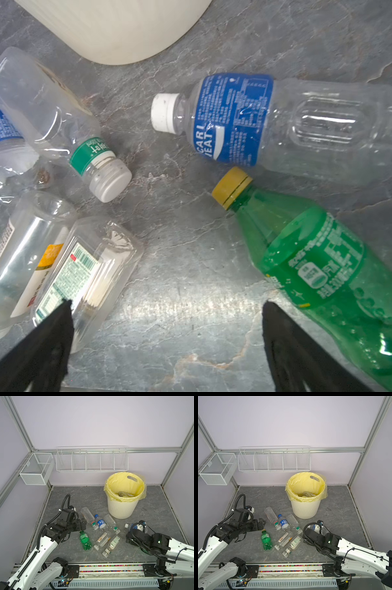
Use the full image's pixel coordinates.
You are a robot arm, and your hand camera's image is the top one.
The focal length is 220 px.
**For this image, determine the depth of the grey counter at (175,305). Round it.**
0.22 m

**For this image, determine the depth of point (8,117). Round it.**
0.19 m

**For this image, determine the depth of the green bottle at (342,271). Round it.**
0.14 m

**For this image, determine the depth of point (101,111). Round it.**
0.24 m

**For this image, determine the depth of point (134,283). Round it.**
0.22 m

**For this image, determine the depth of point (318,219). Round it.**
0.15 m

